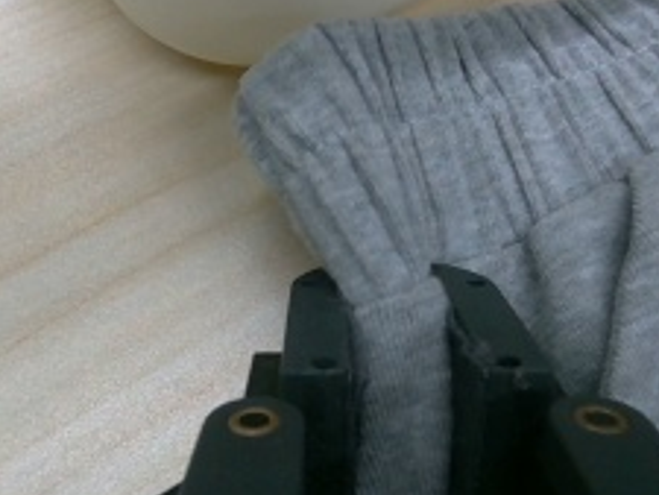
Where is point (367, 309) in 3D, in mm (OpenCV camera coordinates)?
(6, 9, 93)

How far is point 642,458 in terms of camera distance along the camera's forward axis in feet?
0.21

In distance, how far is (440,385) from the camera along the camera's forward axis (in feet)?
0.29

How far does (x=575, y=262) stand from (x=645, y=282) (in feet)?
0.04

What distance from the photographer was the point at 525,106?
0.389 feet

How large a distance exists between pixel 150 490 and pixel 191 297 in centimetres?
3.4

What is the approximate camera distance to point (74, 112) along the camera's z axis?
13.2cm

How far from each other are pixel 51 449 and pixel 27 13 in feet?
0.31

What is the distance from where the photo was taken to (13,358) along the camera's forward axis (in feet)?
0.37

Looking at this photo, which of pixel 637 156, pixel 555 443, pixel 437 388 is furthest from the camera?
pixel 637 156

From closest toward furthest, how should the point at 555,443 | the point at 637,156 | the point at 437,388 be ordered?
the point at 555,443
the point at 437,388
the point at 637,156

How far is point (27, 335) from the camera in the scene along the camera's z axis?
0.11 meters

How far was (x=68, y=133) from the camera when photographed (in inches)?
5.11

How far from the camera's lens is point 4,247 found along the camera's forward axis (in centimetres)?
12.0

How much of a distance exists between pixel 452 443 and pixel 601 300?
3.3 cm

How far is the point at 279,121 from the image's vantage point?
0.353 feet

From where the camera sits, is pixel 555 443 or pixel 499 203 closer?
pixel 555 443

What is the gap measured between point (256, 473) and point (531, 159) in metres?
0.08

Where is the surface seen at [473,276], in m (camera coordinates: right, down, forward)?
(0.022, 0.005, 0.096)

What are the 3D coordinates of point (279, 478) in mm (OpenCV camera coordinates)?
(-5, 22, 60)

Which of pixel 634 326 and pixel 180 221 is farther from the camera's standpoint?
pixel 180 221

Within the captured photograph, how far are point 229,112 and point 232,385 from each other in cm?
5.6

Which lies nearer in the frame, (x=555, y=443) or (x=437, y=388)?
(x=555, y=443)
